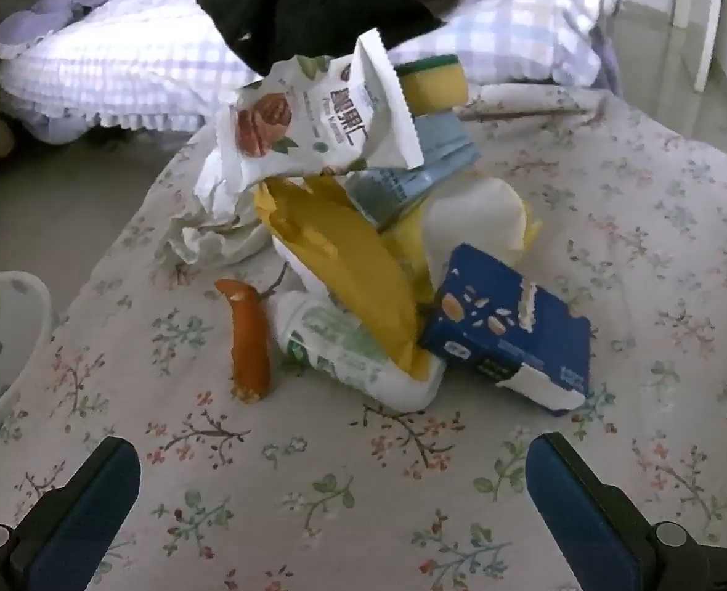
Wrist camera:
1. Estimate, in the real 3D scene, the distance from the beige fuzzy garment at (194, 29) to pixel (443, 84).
Can't see any beige fuzzy garment.
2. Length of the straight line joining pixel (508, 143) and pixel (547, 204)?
About 99 mm.
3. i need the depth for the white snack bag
About 213 mm.
